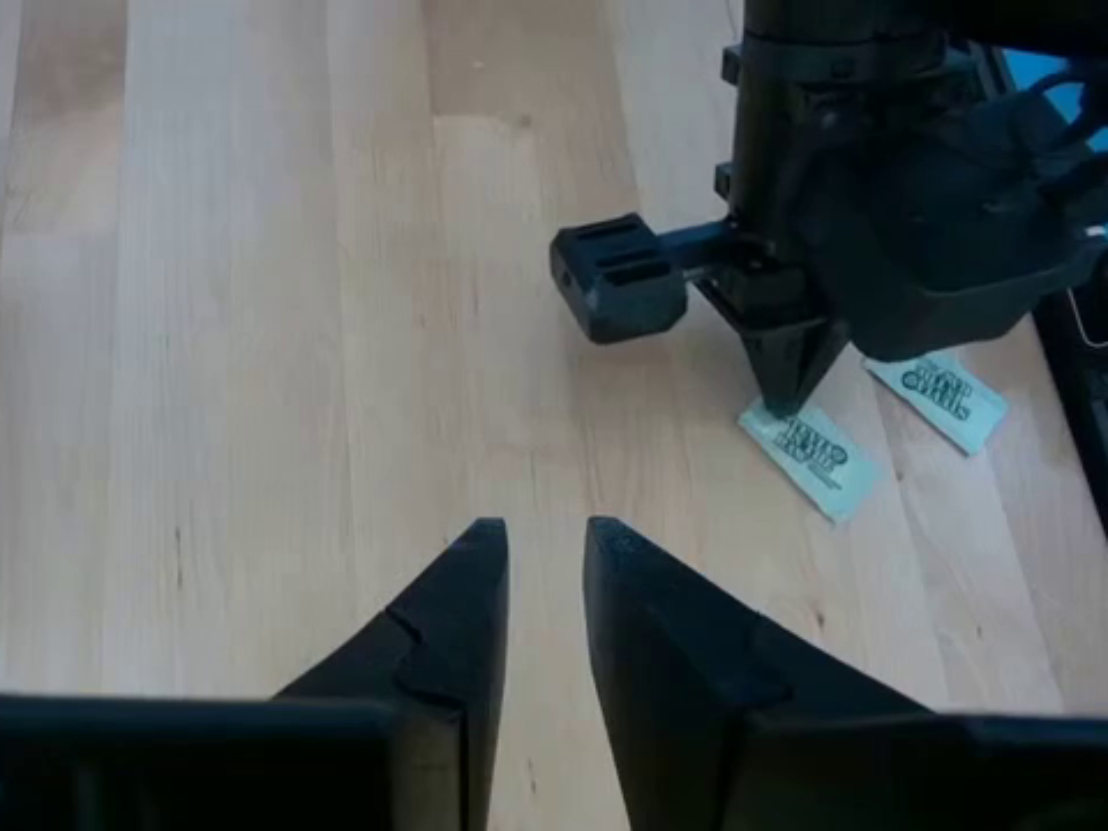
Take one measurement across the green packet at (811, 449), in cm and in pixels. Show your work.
Physical size: about 4.8 cm
Opposite edges: (779, 418), (861, 499)
Size in the image = sqrt((861 - 779)^2 + (499 - 418)^2) = 115 px
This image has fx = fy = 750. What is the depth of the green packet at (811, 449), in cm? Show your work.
Depth = focal length * physical size / size in the image = 750 * 4.8 / 115 = 31.3 cm
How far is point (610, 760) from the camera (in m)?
0.277
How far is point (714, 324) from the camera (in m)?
0.334
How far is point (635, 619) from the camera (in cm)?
7.9
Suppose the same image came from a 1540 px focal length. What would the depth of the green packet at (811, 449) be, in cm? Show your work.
Depth = focal length * physical size / size in the image = 1540 * 4.8 / 115 = 64.3 cm
